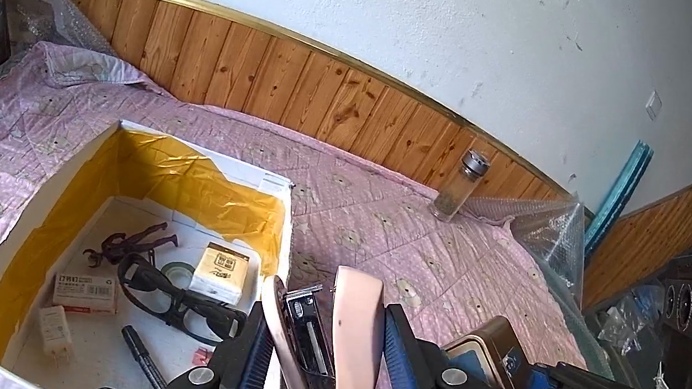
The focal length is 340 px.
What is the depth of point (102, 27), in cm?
55.8
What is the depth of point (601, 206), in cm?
96.2
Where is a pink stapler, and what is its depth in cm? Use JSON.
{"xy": [331, 384], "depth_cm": 11.1}
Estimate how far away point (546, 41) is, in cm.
63.9
